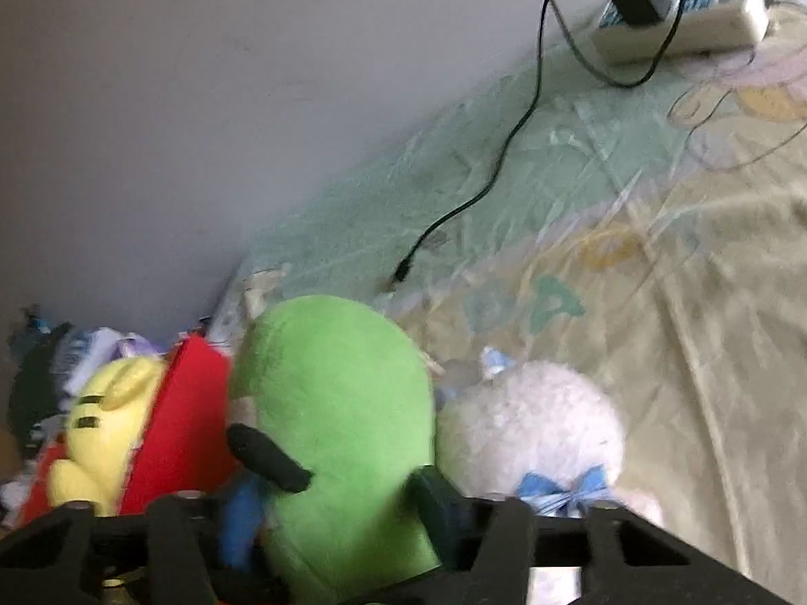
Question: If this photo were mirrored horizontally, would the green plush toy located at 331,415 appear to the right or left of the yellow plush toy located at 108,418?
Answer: left

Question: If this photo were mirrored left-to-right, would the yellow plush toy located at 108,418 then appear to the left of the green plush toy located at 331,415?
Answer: no

